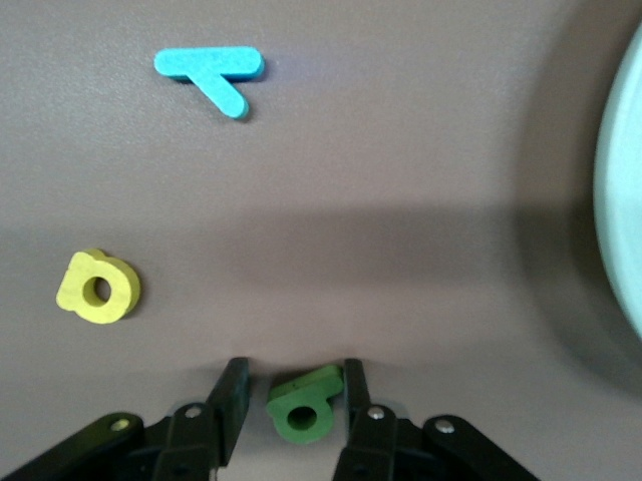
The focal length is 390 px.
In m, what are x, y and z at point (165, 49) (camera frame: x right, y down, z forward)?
(-0.052, -0.063, 0.126)

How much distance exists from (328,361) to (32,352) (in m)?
0.12

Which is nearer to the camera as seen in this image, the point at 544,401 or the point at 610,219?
the point at 610,219

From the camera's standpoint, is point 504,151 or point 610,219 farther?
point 504,151

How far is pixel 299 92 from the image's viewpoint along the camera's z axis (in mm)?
136

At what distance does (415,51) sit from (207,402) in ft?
0.45

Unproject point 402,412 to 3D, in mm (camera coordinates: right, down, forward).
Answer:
(33, 70, 159)

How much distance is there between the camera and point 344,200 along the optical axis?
14.3 cm

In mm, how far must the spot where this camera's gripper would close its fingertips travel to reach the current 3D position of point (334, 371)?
21

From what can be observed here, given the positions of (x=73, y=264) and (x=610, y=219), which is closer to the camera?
(x=610, y=219)

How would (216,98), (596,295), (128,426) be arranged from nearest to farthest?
(128,426)
(216,98)
(596,295)

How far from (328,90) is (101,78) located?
3.12 inches

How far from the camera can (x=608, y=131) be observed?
0.380 ft

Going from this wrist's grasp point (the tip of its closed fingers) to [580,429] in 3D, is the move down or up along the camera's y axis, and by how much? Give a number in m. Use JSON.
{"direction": "down", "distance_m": 0.019}

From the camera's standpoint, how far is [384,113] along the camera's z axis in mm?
138

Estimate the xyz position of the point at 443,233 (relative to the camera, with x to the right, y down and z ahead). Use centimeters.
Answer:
(4.5, -0.3, 14.6)

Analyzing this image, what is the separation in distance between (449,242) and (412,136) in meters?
0.04

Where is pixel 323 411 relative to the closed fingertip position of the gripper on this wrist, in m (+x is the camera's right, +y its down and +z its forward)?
(0.011, 0.007, -0.012)

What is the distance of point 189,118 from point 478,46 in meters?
0.10

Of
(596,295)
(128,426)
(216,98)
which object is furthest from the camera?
(596,295)

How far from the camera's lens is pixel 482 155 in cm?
14.0

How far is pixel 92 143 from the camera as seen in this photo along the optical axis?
138 millimetres

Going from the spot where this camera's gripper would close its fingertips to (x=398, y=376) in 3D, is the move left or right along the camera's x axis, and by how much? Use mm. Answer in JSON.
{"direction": "right", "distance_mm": 41}

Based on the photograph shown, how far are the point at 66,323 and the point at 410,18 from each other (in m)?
0.17

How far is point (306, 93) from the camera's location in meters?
0.14

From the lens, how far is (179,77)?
5.11 inches

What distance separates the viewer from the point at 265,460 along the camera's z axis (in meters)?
0.16
